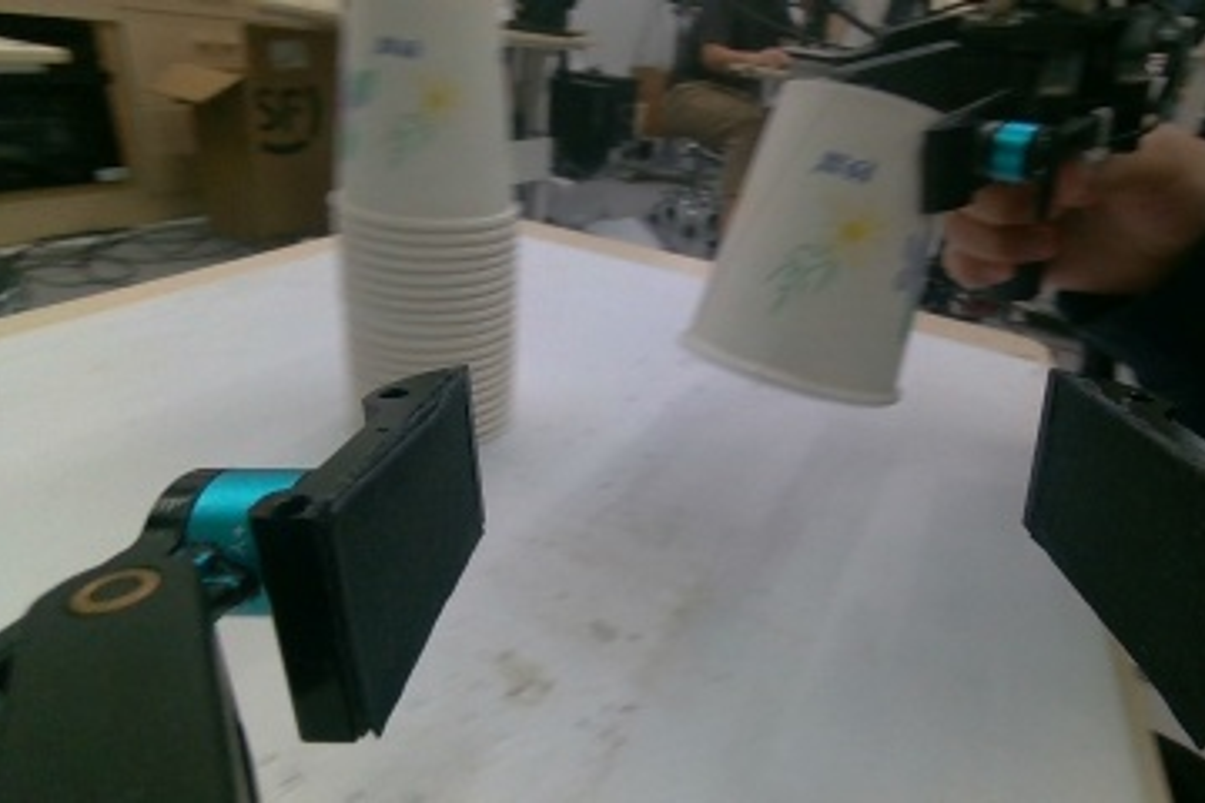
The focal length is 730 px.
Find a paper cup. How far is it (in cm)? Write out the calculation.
Position in the image: (811, 299)
Edge pixels: (785, 382), (875, 91)
Size in pixels = √((875 − 785)² + (382 − 91)²) = 305 px
Physical size ≈ 8.2 cm
Distance = focal length × physical size / size in pixels = 730 × 8.2 / 305 = 19.6 cm
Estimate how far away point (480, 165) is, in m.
0.275
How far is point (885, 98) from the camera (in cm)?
19.5
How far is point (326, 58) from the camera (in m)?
2.299
